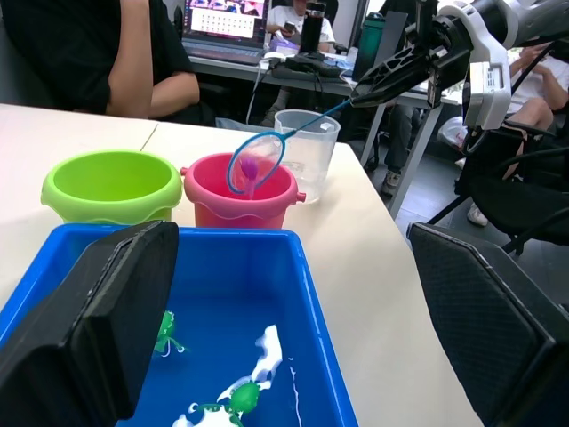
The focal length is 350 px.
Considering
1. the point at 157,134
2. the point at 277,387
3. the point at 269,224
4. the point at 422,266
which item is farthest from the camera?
the point at 157,134

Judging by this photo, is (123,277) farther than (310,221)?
No

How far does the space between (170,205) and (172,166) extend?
0.142 ft

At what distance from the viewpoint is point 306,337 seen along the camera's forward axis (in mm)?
224

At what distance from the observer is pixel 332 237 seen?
1.453 feet

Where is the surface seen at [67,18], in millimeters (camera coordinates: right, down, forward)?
(-494, -446, 790)

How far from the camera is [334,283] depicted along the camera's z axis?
364 millimetres

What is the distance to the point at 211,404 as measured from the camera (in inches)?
8.67

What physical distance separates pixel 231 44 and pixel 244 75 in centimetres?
15.3

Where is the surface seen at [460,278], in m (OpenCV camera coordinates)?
(0.038, 0.014, 0.074)

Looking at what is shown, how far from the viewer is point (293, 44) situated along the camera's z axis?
3.415 feet

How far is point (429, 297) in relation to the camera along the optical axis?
90 mm

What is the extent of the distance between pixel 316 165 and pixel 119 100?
603 mm

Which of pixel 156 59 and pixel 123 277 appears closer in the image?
pixel 123 277

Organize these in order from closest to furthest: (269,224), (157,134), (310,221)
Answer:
1. (269,224)
2. (310,221)
3. (157,134)

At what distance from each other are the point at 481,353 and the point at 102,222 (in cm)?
28.6

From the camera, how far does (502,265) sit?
68mm

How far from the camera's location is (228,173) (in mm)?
351

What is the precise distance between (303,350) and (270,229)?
106 mm

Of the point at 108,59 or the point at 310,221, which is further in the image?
the point at 108,59

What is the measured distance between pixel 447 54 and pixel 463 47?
0.013m

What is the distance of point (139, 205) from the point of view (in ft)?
0.960

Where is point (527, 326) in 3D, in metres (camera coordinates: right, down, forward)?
(0.041, 0.019, 0.057)
